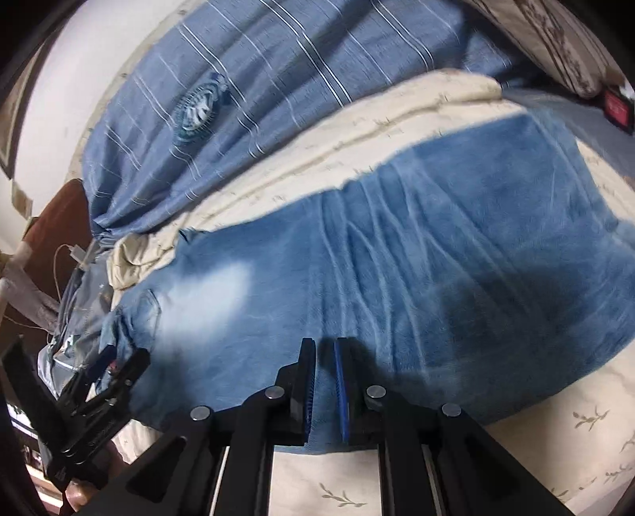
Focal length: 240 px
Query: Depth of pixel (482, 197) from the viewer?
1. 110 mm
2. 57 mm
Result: 1
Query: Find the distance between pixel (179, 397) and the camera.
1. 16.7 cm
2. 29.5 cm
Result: 1
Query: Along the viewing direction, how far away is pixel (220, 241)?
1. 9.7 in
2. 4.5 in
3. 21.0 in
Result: 1
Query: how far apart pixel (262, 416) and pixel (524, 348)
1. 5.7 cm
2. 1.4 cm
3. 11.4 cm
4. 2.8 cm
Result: 3
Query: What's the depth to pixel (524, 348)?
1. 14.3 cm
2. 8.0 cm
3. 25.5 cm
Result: 2
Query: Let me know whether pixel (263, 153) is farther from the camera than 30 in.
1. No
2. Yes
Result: 1
